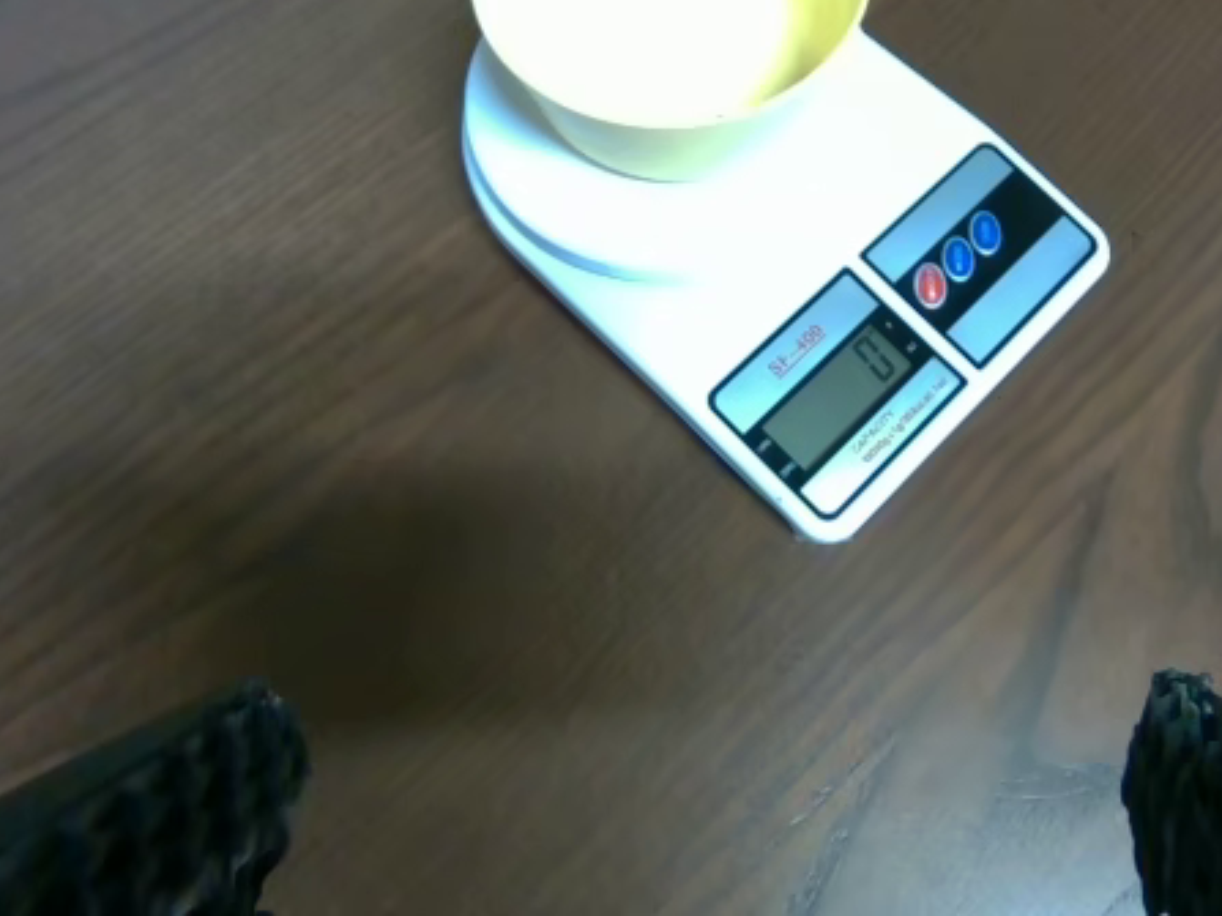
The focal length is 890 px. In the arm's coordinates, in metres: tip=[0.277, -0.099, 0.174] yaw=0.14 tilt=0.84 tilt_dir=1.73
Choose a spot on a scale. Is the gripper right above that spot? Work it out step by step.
Scale: pixel (939, 315)
Spot straight below the gripper: (725, 767)
Error right in the image ≈ 0.069 m
Error up in the image ≈ 0.140 m
Image right, in the arm's axes = (cos(yaw), sin(yaw)) = (cos(0.14), sin(0.14)) = (0.990, 0.140)
Image up, in the arm's axes = (-sin(yaw), cos(yaw)) = (-0.140, 0.990)
Move = error right × image right + error up × image up = 0.069 × (0.990, 0.140) + 0.140 × (-0.140, 0.990) = (0.049, 0.148) m
New position = tip + move = (0.277, -0.099) + (0.049, 0.148) = (0.326, 0.049) m
Length of the move = √(0.049² + 0.148²) = 0.156 m
Lined up (within 0.02 m)? 0.156 ≥ 0.02, so no
